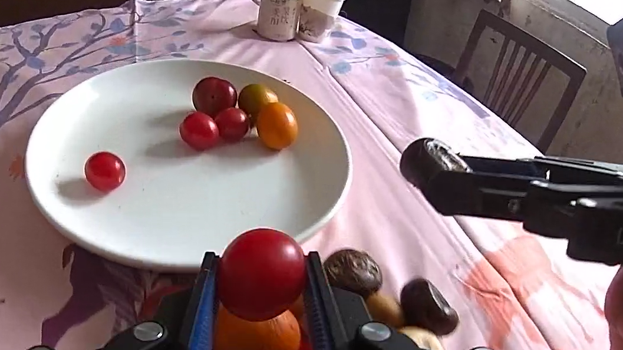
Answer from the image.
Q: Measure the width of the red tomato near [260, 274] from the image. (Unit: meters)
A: roughly 0.03 meters
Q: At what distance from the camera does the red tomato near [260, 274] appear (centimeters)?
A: roughly 11 centimeters
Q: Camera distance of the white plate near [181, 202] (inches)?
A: roughly 10 inches
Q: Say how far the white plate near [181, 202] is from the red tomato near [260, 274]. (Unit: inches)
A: roughly 6 inches
